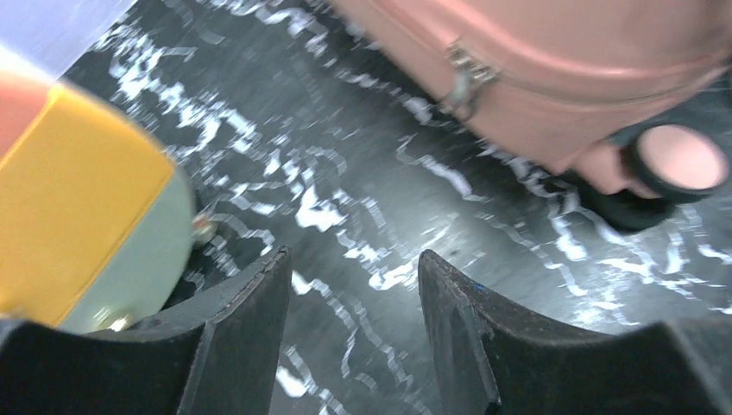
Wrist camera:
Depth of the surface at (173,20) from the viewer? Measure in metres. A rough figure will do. 0.41 m
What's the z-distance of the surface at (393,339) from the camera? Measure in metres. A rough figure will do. 0.27 m
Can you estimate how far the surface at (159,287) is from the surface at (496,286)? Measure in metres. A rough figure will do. 0.25 m
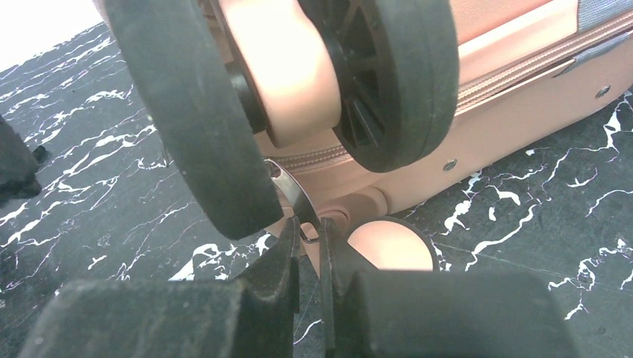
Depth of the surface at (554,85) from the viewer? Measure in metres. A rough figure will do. 0.17 m
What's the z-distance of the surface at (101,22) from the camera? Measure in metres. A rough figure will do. 0.59 m
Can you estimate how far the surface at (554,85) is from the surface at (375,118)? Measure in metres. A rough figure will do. 0.16 m
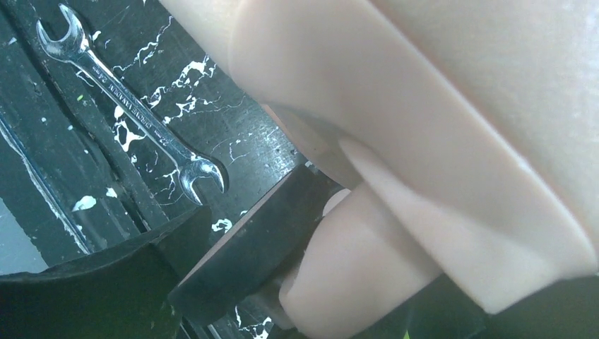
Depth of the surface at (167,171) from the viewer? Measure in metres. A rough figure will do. 0.29 m
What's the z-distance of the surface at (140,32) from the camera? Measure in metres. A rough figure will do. 0.27 m
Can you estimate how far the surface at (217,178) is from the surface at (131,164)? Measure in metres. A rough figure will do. 0.09 m
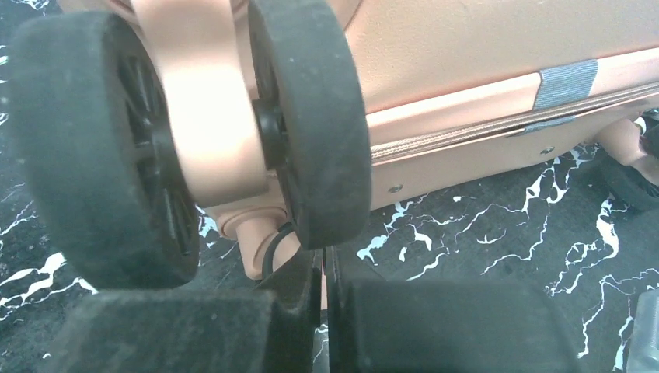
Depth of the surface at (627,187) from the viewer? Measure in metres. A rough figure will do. 0.27 m
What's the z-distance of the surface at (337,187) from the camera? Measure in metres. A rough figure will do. 0.06 m
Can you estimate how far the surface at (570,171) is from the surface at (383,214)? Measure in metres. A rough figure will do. 0.18 m
